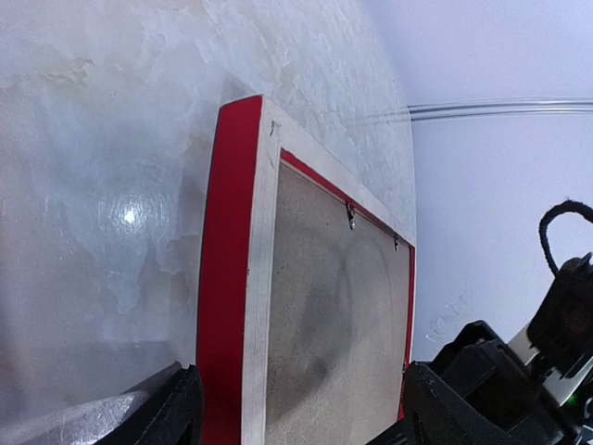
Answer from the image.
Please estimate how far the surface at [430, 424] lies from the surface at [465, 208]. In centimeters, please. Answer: 71.1 cm
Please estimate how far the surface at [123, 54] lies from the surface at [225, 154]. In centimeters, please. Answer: 5.0 cm
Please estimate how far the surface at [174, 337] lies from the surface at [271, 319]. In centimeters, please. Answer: 4.2 cm
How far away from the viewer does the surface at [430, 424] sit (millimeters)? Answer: 71 mm
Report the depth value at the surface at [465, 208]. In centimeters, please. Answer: 68.4 cm
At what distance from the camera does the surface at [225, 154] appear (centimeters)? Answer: 11.4 cm
